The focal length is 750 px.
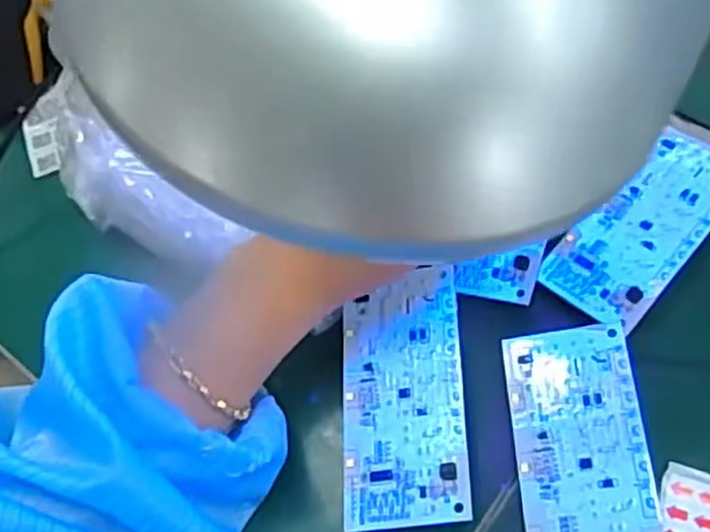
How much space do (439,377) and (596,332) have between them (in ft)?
0.24

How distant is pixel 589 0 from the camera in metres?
0.12

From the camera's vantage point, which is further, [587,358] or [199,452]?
[587,358]

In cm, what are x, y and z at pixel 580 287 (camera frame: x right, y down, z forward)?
(10.8, 1.0, 35.0)

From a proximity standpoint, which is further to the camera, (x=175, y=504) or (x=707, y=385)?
(x=707, y=385)

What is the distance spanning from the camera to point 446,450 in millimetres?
325

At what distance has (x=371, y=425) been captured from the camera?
342mm

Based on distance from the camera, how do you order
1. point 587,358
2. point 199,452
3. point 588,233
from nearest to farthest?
point 199,452, point 587,358, point 588,233

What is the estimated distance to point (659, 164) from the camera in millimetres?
367

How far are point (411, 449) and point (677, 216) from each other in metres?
0.17

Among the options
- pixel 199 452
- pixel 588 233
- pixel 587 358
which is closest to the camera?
pixel 199 452

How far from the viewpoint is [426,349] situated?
0.35m

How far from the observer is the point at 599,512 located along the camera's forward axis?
303mm

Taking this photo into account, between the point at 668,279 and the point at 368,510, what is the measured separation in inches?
6.71

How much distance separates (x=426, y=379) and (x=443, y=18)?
9.58 inches

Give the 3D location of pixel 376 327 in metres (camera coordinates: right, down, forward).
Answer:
(0.012, 0.028, 0.359)

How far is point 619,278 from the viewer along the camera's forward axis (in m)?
0.35

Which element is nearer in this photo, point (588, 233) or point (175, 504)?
point (175, 504)

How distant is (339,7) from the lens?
0.11 meters

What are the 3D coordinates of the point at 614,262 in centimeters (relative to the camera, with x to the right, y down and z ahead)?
(12.6, -0.2, 35.0)

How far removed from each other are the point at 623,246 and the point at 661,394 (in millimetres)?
74

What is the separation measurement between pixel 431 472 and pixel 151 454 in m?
0.11

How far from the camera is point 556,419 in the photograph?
32.3cm
